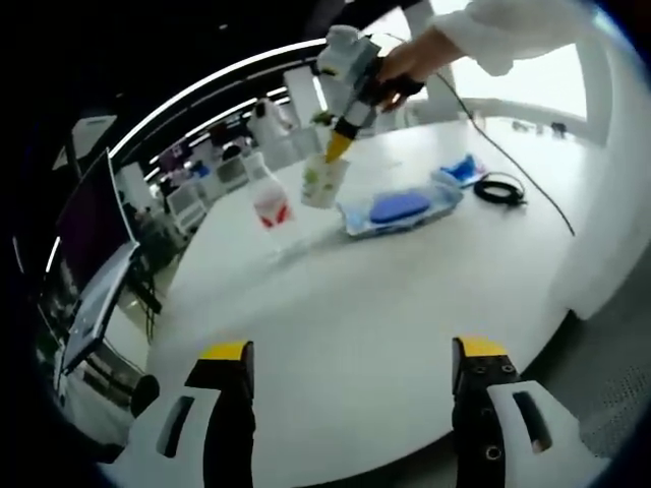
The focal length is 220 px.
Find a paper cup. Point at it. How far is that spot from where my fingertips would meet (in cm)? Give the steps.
Where the fingertips would meet: at (342, 333), depth ≈ 12.4 cm
Paper cup: at (321, 177), depth ≈ 30.3 cm
Ahead = object depth − fingertip depth = 30.3 − 12.4 = 17.9 cm
Right of the fingertips ≈ -3.4 cm
Down from the fingertips ≈ -15.7 cm
Straight-line distance = √(ahead² + right² + down²) = √(17.9² + (-3.4)² + (-15.7)²) = 24.1 cm
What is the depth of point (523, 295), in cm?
18.0
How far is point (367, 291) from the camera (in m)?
0.260
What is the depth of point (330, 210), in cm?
46.5
